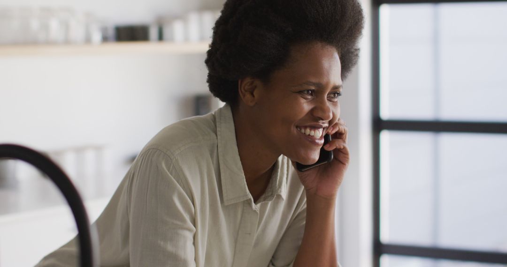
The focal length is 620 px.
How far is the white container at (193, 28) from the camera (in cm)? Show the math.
Endpoints: (192, 12), (193, 42)
True size ≈ 14.4 cm
Size in the image = √((193 - 192)² + (42 - 12)²) = 30 px
Depth = focal length · true size / size in the image = 620 · 14.4 / 30 = 297.6 cm
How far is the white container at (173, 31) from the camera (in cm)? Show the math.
Endpoints: (174, 18), (174, 42)
True size ≈ 11.0 cm
Size in the image = 42 - 18 = 24 px
Depth = focal length · true size / size in the image = 620 · 11.0 / 24 = 284.2 cm
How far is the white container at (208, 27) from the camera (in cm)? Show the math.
Endpoints: (208, 11), (208, 40)
True size ≈ 14.3 cm
Size in the image = 40 - 11 = 29 px
Depth = focal length · true size / size in the image = 620 · 14.3 / 29 = 305.7 cm
